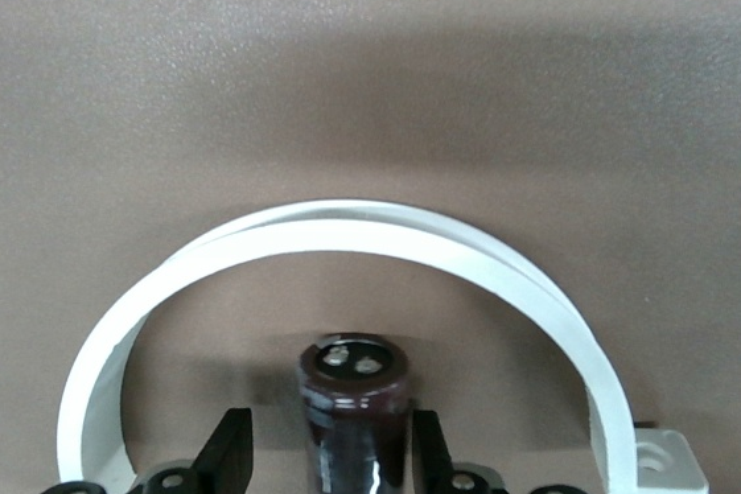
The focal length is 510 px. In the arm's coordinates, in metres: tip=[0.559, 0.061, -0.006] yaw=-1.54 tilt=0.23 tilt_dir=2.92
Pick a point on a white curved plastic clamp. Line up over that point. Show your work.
White curved plastic clamp: pixel (332, 229)
Where the gripper would land: (330, 454)
Error right in the picture ~ 0.006 m
Error up in the picture ~ 0.081 m
Picture right, in the arm's axes = (cos(yaw), sin(yaw)) = (cos(-1.54), sin(-1.54)) = (0.031, -1.000)
Picture up, in the arm's axes = (-sin(yaw), cos(yaw)) = (1.000, 0.031)
Move = error right * picture right + error up * picture up = 0.006 * (0.031, -1.000) + 0.081 * (1.000, 0.031) = (0.081, -0.003) m
Target = tip + move = (0.559, 0.061) + (0.081, -0.003) = (0.640, 0.058) m
Distance to move = sqrt(0.081**2 + (-0.003)**2) = 0.081 m
Lined up already (within 0.02 m)? 0.081 >= 0.02, so no
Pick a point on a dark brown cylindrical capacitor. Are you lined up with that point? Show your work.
Dark brown cylindrical capacitor: pixel (355, 453)
Where the gripper would land: (330, 454)
Error right in the picture ~ 0.011 m
Error up in the picture ~ 0.020 m
Picture right, in the arm's axes = (cos(yaw), sin(yaw)) = (cos(-1.54), sin(-1.54)) = (0.031, -1.000)
Picture up, in the arm's axes = (-sin(yaw), cos(yaw)) = (1.000, 0.031)
Move = error right * picture right + error up * picture up = 0.011 * (0.031, -1.000) + 0.020 * (1.000, 0.031) = (0.020, -0.010) m
Target = tip + move = (0.559, 0.061) + (0.020, -0.010) = (0.579, 0.051) m
Distance to move = sqrt(0.020**2 + (-0.010)**2) = 0.022 m
Lined up (within 0.02 m)? 0.022 >= 0.02, so no
